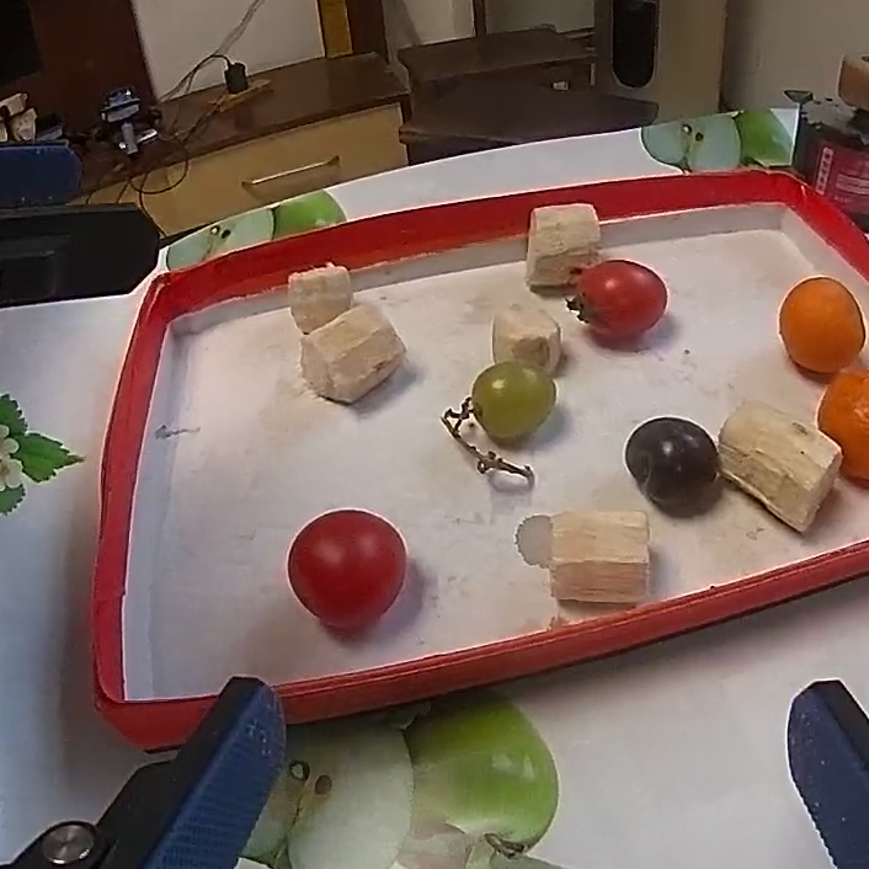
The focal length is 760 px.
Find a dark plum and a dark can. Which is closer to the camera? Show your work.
Dark plum: pixel (672, 463), depth ≈ 22.1 cm
Dark can: pixel (856, 155), depth ≈ 32.0 cm
Comparison: 22.1 < 32.0
Closer to the camera: dark plum
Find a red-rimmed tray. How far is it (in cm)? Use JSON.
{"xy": [574, 654], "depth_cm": 18.4}
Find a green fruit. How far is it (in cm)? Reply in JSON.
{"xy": [512, 398], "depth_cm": 24.1}
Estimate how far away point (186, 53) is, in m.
1.655
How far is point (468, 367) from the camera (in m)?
0.279
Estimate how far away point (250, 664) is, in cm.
20.0
